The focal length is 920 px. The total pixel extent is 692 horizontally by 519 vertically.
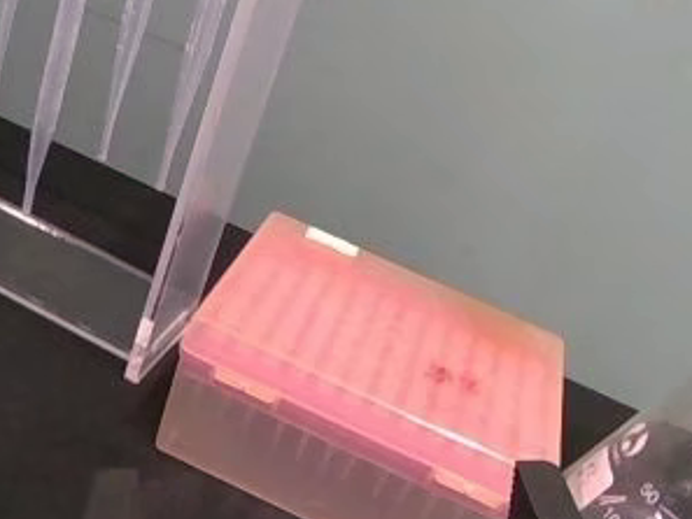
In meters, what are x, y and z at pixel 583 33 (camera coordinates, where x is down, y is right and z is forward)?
(-0.162, 0.169, 0.666)

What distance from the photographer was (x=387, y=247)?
78.3 centimetres

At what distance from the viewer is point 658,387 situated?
0.80 m

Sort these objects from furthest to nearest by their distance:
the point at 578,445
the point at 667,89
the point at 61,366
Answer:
the point at 667,89 > the point at 578,445 > the point at 61,366

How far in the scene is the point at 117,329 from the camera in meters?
0.33

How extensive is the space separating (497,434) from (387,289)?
67 millimetres

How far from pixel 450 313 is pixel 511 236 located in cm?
44.8

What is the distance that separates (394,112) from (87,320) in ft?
1.46

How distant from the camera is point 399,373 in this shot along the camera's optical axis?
28.3 cm

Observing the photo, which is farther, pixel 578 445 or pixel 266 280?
pixel 578 445

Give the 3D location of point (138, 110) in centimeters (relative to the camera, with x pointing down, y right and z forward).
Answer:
(-12.7, -17.6, 76.2)

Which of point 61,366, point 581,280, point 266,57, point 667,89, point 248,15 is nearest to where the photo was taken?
point 248,15

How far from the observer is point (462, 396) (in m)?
0.28

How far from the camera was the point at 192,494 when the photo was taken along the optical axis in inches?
11.14

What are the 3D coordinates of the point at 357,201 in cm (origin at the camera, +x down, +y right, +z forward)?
(-4.9, 0.9, 77.0)

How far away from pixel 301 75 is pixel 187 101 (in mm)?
439

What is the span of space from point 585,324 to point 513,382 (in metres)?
0.50

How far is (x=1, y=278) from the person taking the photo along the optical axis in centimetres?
32.7

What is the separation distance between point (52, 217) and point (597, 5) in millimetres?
439

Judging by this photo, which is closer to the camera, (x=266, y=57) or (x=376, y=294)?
(x=266, y=57)

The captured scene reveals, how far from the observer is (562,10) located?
660mm

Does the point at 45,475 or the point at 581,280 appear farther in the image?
the point at 581,280

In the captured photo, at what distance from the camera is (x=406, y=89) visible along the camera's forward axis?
2.340 feet
